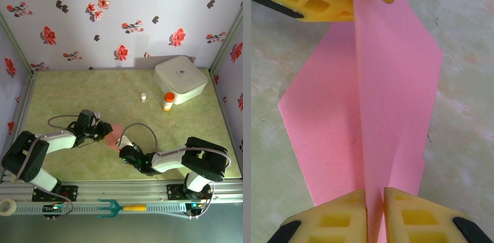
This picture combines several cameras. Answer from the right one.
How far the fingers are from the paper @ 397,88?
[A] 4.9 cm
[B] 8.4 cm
B
